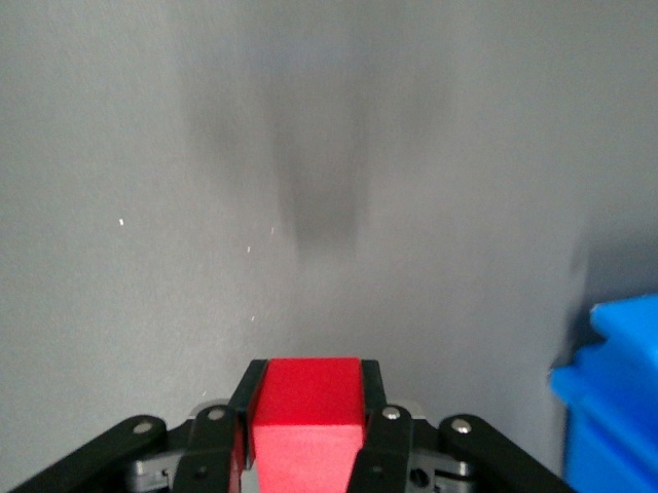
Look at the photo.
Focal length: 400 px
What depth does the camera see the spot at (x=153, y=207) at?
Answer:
around 21.9 cm
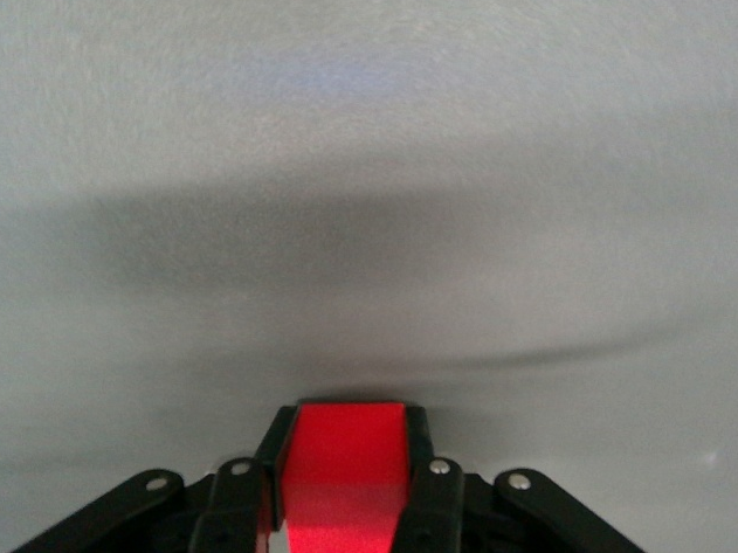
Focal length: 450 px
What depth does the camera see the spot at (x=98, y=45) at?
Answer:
around 12.3 cm
